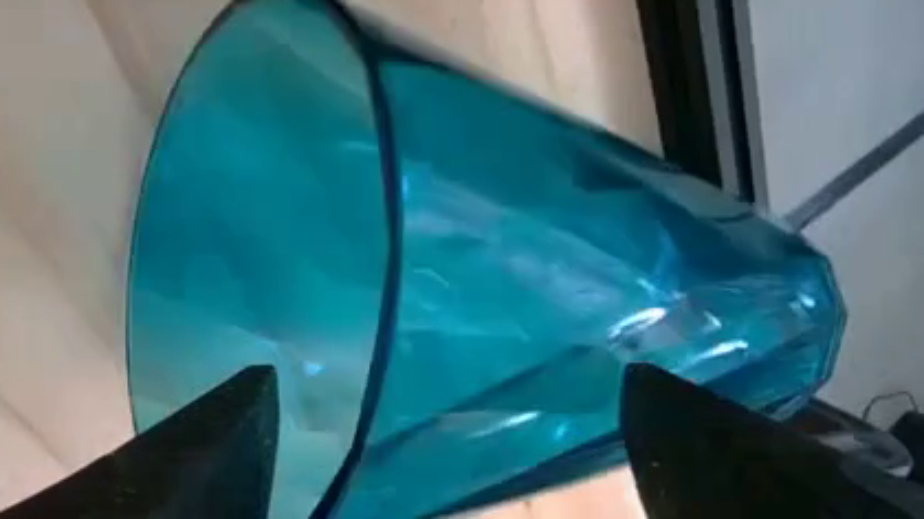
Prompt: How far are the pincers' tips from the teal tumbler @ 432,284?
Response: 23mm in a straight line.

